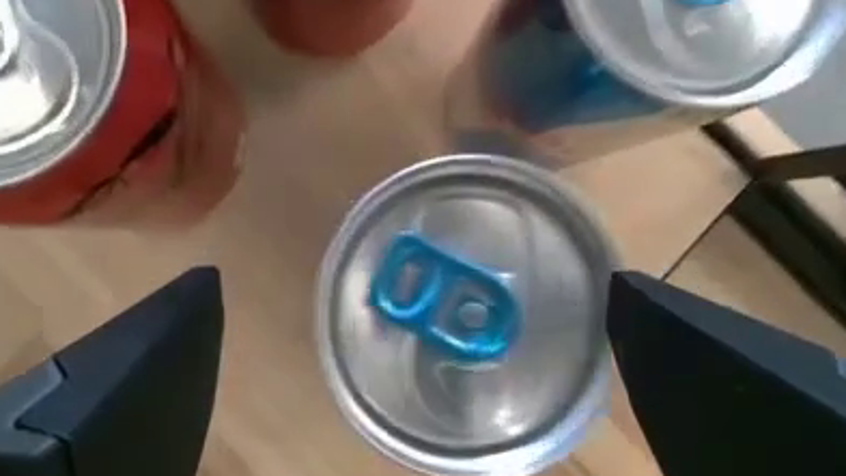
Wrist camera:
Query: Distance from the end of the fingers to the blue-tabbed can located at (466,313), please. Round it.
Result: 1 cm
